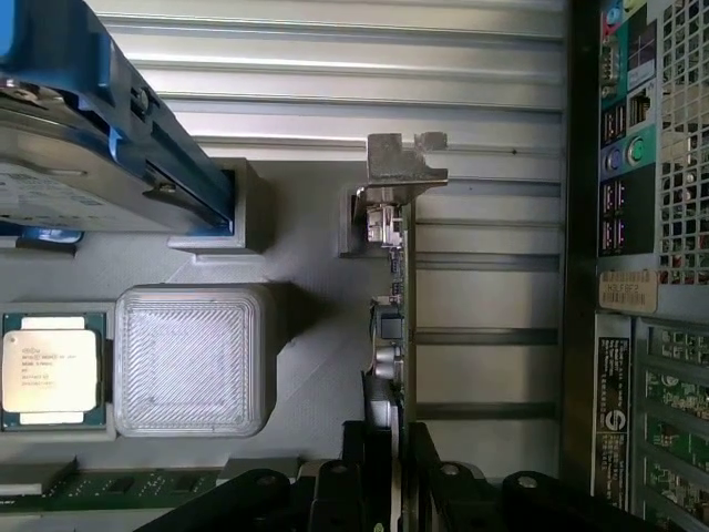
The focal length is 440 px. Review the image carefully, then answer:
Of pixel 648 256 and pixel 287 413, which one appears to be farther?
pixel 287 413

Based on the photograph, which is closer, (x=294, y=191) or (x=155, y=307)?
(x=155, y=307)

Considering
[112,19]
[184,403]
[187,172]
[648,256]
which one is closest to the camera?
[184,403]

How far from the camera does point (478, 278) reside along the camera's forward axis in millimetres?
232

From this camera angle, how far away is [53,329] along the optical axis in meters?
0.200

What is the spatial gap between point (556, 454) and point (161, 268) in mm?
227

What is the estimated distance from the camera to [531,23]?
0.236 meters

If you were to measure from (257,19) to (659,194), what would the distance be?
21.0cm

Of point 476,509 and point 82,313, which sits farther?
point 82,313

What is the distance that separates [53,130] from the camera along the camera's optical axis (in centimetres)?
8.4

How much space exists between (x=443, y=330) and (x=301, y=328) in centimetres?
7.4

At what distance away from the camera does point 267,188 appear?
0.222 m

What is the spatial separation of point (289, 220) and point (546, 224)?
0.450ft

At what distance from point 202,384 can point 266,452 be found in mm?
158

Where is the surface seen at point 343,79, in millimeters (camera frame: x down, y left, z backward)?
(-102, 5, -231)

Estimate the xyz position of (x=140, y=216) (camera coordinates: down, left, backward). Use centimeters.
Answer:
(-2.1, 8.3, -16.8)

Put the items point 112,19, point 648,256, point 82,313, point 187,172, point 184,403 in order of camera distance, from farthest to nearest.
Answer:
point 112,19 → point 82,313 → point 648,256 → point 187,172 → point 184,403

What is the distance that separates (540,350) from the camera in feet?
0.763

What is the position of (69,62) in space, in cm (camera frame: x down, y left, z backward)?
(-3.3, 4.5, -6.8)

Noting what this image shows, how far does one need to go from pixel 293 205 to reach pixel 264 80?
0.069 meters

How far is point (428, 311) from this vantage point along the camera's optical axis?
23.1cm

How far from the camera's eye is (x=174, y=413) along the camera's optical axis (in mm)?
78

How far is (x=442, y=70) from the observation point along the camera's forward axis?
0.233 meters
